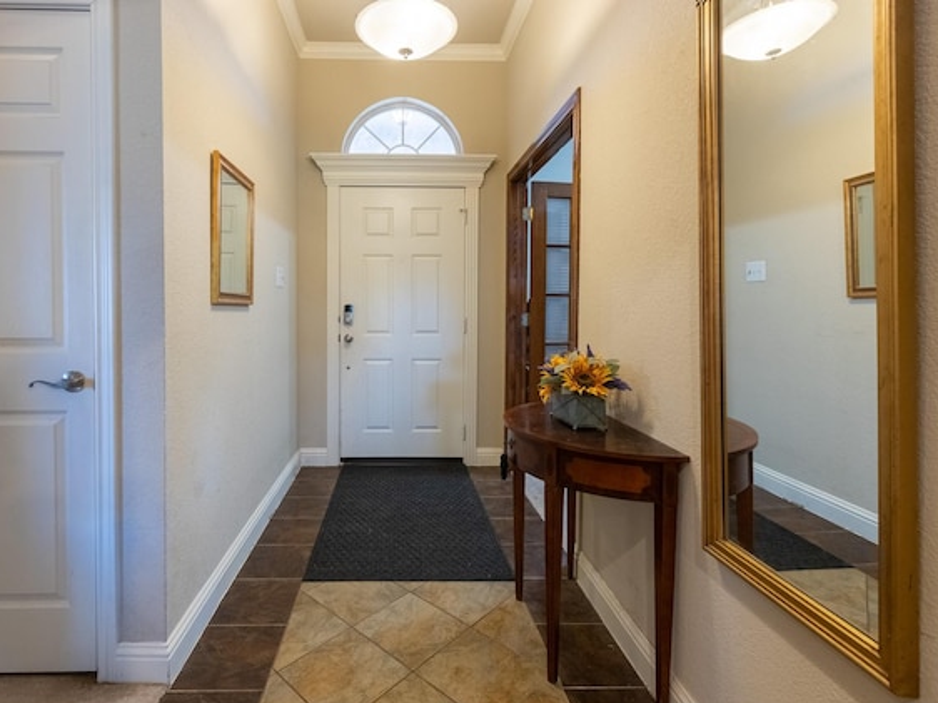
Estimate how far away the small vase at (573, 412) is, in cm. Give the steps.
Edge pixels: (548, 408), (607, 415)
True size ~ 18.8 cm
Size in pixels = sqrt((607 - 548)**2 + (415 - 408)**2) = 59 px
Focal length ~ 470 px
Depth = focal length * true size / size in pixels = 470 * 18.8 / 59 = 149.8 cm
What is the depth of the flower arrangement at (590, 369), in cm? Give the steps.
Edge pixels: (538, 389), (630, 387)
True size ~ 29.3 cm
Size in pixels = sqrt((630 - 538)**2 + (389 - 387)**2) = 92 px
Depth = focal length * true size / size in pixels = 470 * 29.3 / 92 = 149.7 cm
